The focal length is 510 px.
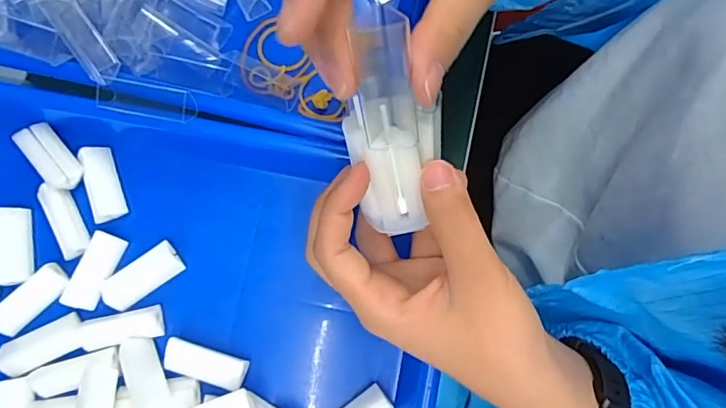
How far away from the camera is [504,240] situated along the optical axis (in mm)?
407

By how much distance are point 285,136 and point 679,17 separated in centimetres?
21.5

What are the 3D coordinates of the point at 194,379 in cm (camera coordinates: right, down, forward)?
(-9.6, 10.1, 29.2)

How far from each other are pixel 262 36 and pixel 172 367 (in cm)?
21.6

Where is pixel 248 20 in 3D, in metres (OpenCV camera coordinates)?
(-0.077, -0.124, 0.345)

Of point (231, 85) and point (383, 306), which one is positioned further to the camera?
point (231, 85)

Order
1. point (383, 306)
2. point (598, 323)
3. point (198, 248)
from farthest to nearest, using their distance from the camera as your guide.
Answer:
point (198, 248) > point (598, 323) > point (383, 306)

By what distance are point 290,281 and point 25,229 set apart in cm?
16.5

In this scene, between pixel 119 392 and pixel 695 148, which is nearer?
pixel 695 148

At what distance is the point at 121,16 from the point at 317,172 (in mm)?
164

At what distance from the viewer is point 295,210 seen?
31.7 centimetres

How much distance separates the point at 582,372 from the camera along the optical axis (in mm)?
242

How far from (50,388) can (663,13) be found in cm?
39.4

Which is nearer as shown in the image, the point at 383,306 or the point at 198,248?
the point at 383,306

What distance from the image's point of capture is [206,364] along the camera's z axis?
28.9cm

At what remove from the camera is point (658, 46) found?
26.6 cm

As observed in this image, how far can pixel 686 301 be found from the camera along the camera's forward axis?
217 mm

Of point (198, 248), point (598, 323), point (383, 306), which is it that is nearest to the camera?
point (383, 306)

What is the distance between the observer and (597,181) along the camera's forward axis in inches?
13.18

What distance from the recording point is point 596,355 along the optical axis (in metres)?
0.262

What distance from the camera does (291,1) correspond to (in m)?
0.150

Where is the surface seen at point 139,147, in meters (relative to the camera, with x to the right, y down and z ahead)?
(-0.144, -0.036, 0.329)

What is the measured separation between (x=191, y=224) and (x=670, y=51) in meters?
0.283
